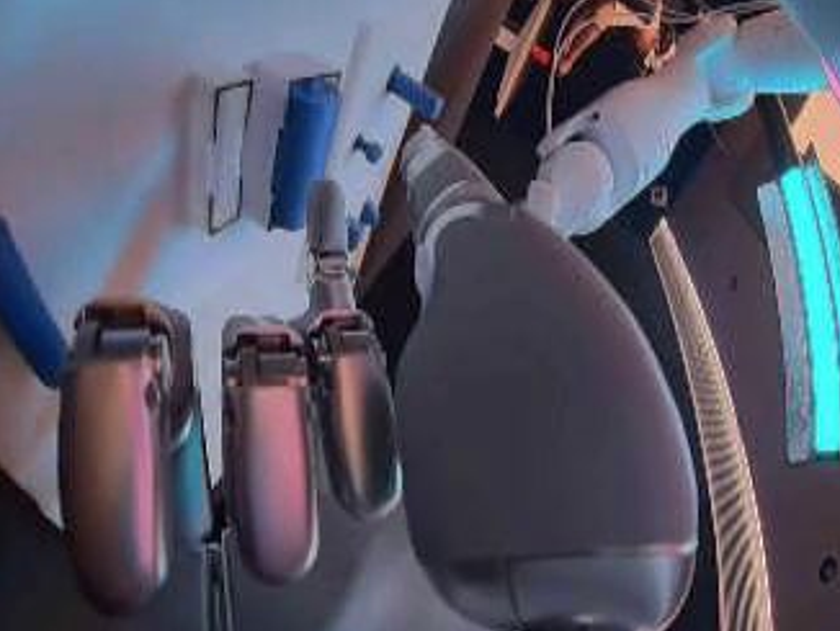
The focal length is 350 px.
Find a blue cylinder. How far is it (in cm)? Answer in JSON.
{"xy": [310, 117], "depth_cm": 13.9}
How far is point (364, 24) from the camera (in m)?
0.19
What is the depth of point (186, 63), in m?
0.10
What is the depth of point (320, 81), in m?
0.15
